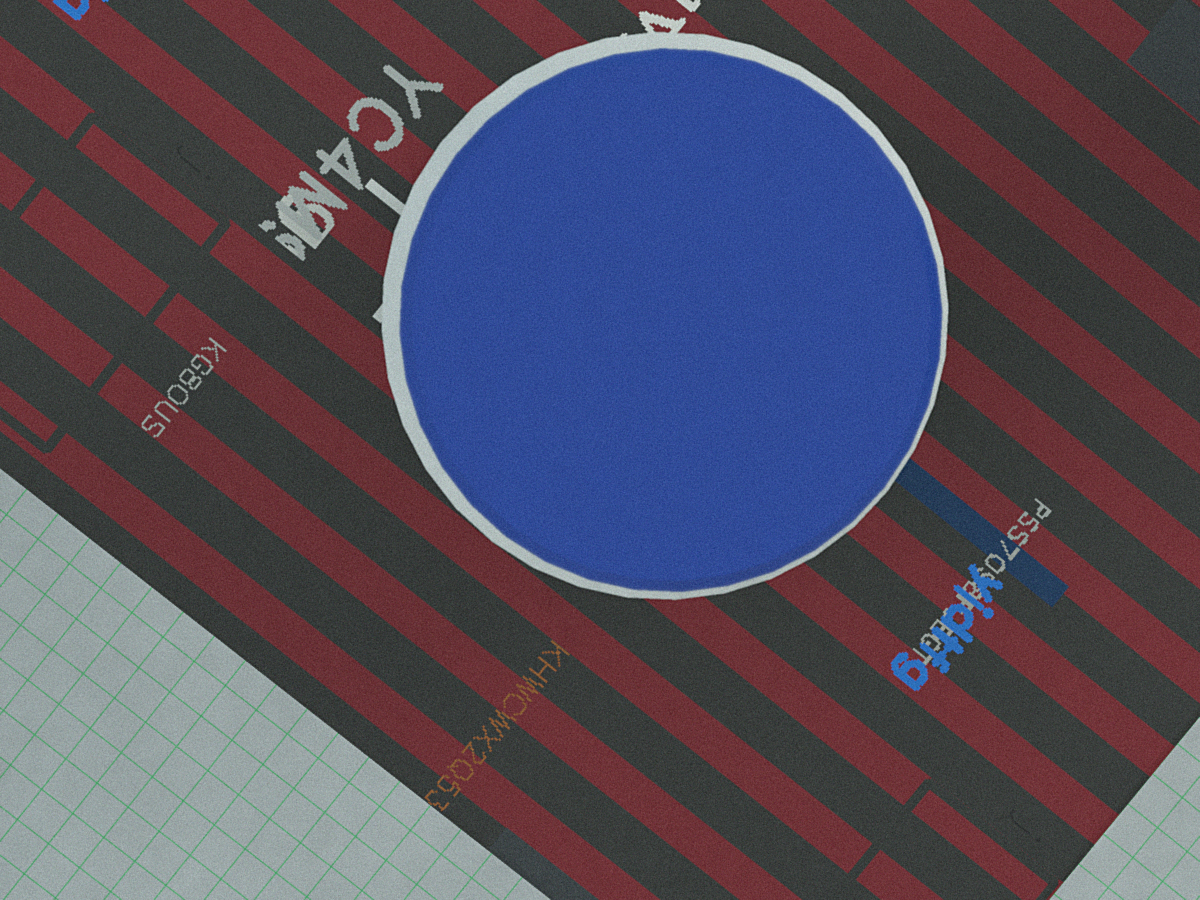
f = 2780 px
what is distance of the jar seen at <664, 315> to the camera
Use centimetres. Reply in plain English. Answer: It's 41.3 cm away.
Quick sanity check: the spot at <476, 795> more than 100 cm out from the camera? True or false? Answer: False
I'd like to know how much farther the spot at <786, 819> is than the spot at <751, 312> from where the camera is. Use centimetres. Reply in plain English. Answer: I'd say 14.6 cm.
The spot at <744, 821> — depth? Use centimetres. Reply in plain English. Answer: Estimated at 55.9 cm.
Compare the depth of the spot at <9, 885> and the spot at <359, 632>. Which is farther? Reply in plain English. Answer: The spot at <9, 885> is further away.
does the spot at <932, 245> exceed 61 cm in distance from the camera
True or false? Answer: False
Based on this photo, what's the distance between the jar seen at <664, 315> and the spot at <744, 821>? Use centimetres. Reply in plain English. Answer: Estimated: 17.5 cm.
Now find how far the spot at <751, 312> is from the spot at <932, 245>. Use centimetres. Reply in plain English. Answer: I get 3.6 cm.
